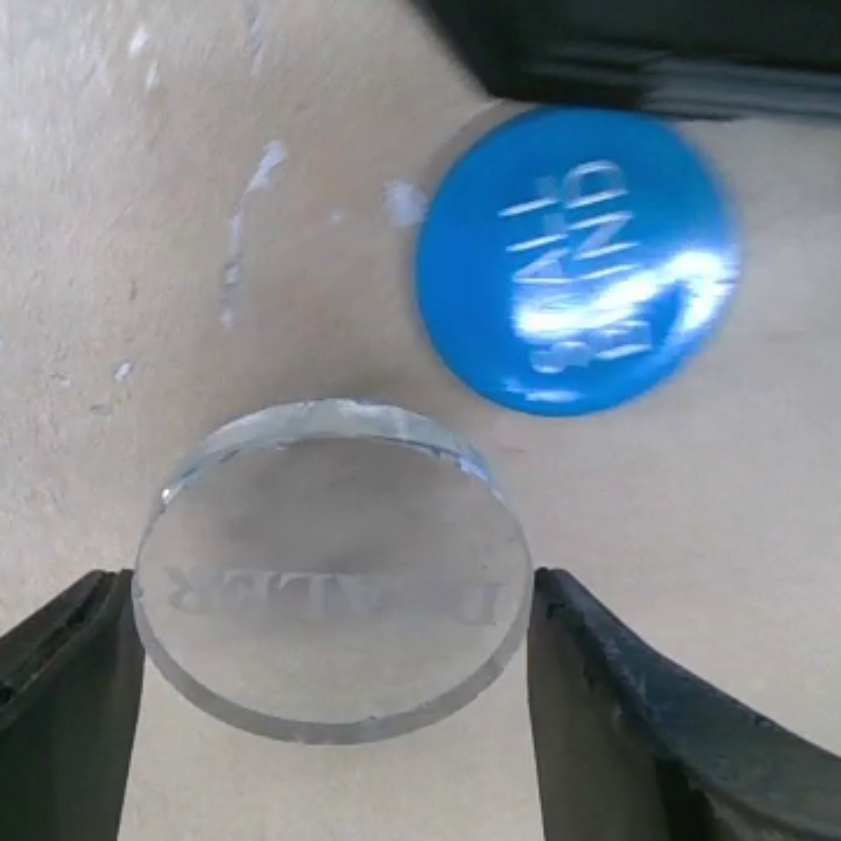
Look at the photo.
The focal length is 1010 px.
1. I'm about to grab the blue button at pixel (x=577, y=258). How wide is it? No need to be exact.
5cm
